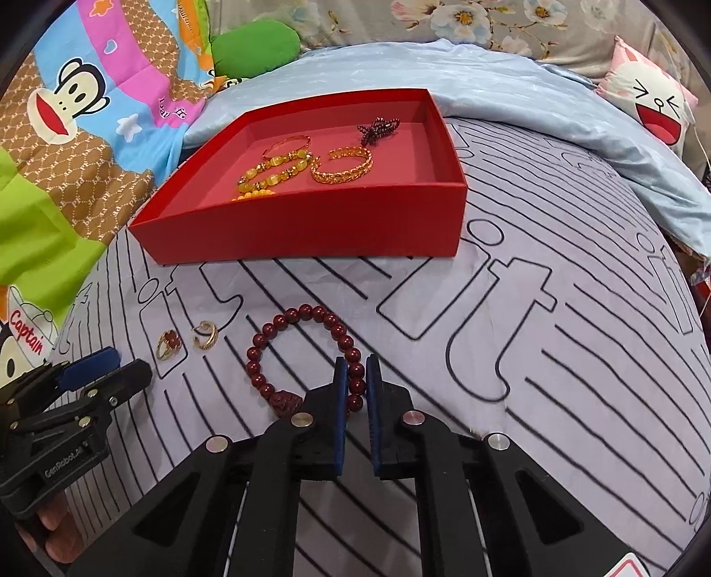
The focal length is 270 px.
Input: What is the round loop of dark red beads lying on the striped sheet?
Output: It is a beaded bracelet.
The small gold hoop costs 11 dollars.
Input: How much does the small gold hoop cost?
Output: The small gold hoop costs 11 dollars.
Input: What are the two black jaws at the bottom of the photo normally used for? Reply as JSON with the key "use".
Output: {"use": "gripping and picking up objects"}
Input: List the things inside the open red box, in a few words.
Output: Gold-coloured bangle, yellow beaded jewellery, thin reddish band, small dark ornate piece
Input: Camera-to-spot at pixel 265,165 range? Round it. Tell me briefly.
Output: 0.26 m or so.
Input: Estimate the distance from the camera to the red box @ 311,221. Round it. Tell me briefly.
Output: Estimated at 0.14 m.
